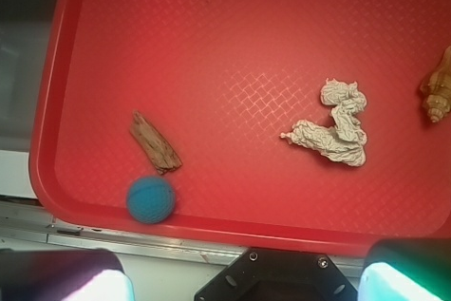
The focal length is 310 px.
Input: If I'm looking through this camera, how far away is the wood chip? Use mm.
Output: 278 millimeters
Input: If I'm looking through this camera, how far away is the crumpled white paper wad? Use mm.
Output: 275 millimeters
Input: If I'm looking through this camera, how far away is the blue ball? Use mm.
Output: 255 millimeters
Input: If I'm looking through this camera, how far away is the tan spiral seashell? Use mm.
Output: 262 millimeters
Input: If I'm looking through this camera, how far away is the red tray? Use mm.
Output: 303 millimeters
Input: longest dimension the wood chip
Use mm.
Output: 63 millimeters
